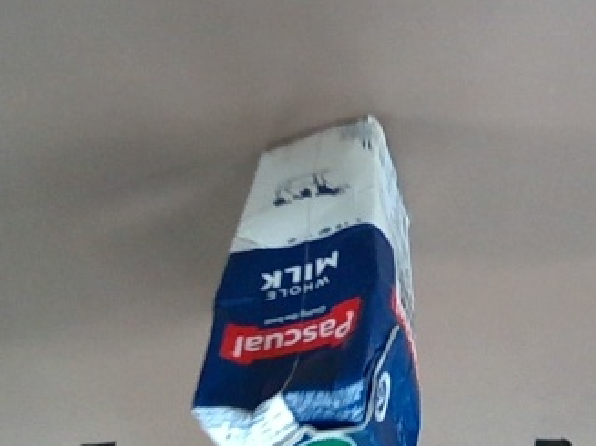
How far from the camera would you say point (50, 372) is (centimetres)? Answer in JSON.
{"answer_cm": 50.8}
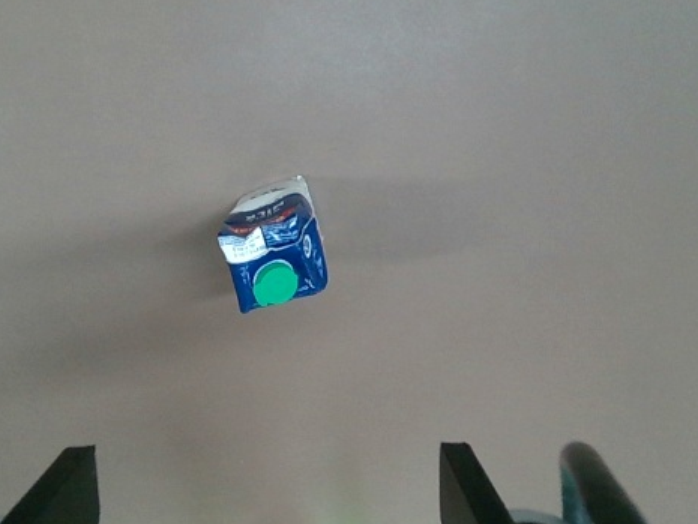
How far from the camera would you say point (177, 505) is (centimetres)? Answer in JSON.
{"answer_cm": 69.8}
